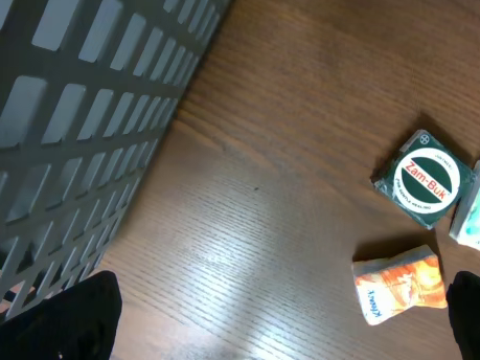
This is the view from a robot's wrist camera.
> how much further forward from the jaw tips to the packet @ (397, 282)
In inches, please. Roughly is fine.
6 inches ahead.
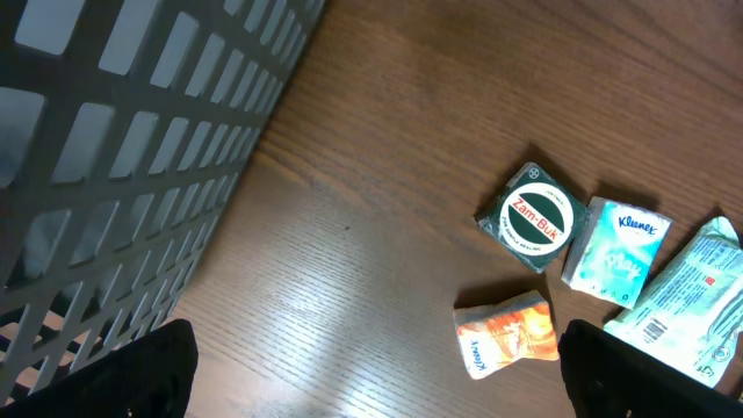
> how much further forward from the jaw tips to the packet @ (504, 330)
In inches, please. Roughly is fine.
6 inches ahead.
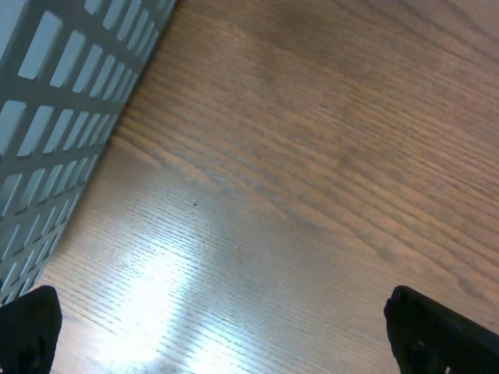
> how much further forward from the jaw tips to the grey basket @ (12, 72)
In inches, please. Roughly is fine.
2 inches ahead.
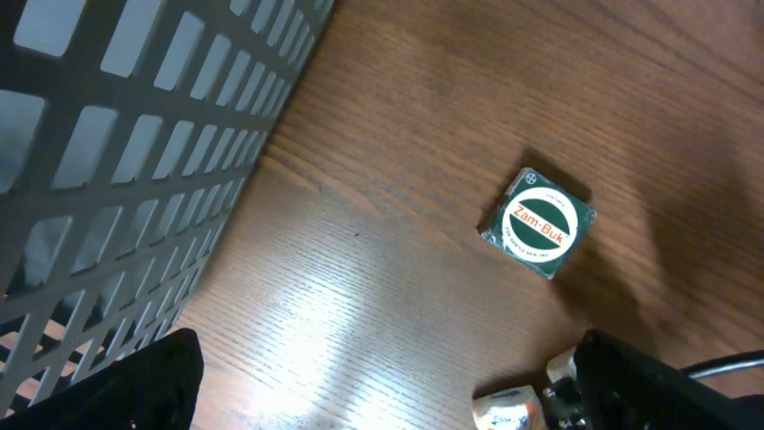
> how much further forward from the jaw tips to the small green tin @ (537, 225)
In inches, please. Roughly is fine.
7 inches ahead.
